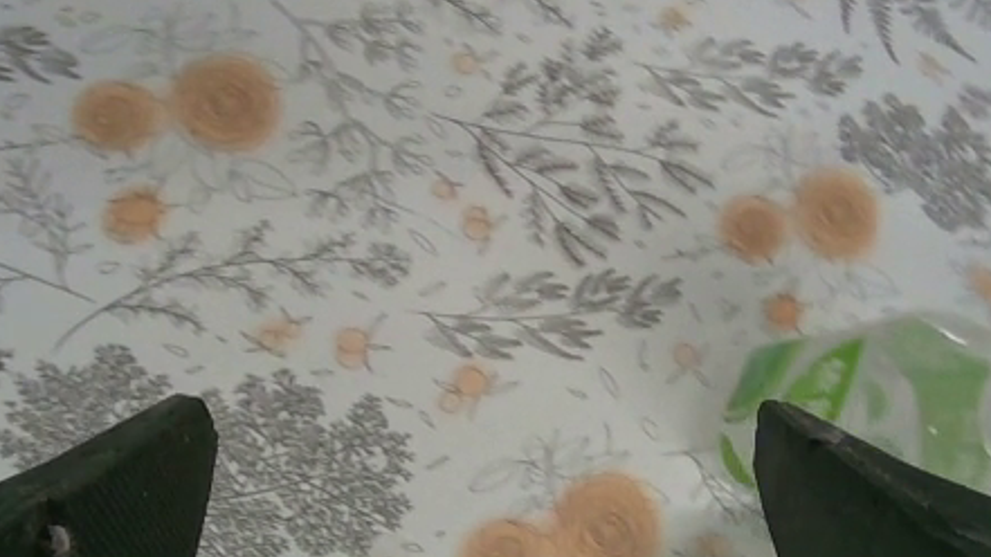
1. With x right, y down, z forward as the camera axes, give the position of the translucent green bottle relative to the gripper's fingertips in inches.
(4.7, 0.3, 4.5)
